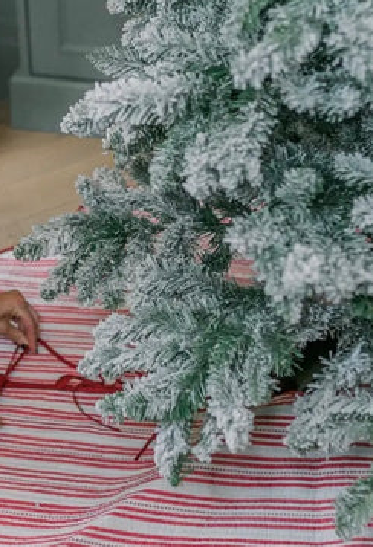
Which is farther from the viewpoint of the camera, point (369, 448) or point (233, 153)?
point (369, 448)

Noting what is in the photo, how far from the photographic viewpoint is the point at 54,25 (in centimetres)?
224

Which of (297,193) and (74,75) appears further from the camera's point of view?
(74,75)

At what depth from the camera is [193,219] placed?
135 cm

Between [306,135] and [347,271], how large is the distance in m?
0.22

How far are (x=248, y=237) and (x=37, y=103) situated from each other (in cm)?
137

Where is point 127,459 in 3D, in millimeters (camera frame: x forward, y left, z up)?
(1590, 87, -270)

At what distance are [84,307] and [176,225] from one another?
54 centimetres

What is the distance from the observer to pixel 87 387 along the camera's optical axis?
5.57 ft

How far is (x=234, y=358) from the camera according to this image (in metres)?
1.21

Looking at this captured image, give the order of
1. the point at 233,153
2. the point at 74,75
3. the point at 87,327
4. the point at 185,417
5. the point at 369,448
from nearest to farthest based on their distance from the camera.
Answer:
1. the point at 233,153
2. the point at 185,417
3. the point at 369,448
4. the point at 87,327
5. the point at 74,75

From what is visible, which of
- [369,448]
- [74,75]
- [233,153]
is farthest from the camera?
[74,75]

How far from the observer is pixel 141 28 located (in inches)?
49.1

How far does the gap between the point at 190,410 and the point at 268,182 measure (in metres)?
0.27

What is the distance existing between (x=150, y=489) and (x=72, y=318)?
1.48 feet

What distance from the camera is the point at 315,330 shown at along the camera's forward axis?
127cm

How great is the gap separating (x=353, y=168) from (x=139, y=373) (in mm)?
698

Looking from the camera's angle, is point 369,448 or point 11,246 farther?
point 11,246

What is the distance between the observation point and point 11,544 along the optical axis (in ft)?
4.79

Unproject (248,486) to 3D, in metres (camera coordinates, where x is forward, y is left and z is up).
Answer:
(1.48, -0.08, -0.29)

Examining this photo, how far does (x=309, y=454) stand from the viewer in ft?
4.93

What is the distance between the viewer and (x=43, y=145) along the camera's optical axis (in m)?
2.35

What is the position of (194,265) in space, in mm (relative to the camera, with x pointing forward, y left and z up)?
(1371, -10, 11)
